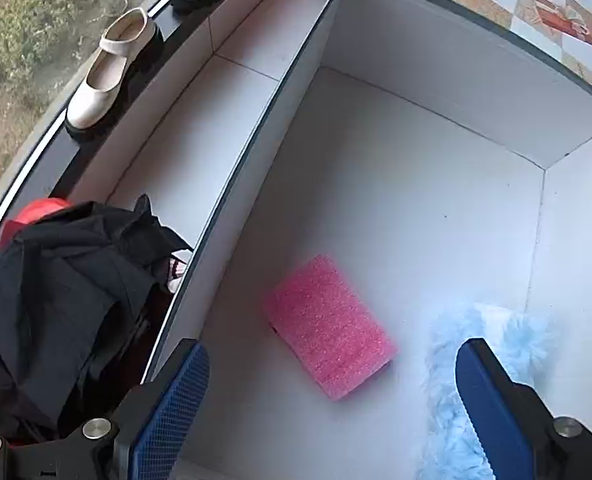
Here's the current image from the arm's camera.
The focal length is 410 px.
How far is it from point (x=100, y=67) over to point (x=24, y=200) in inches? Digits only.
Answer: 10.2
So how far away from us is point (x=362, y=212) in this picture in inches? Digits only.
Answer: 9.9
Determine the additional camera distance of point (x=100, y=67) over point (x=325, y=226). Answer in inches. Digits only.
Answer: 13.8
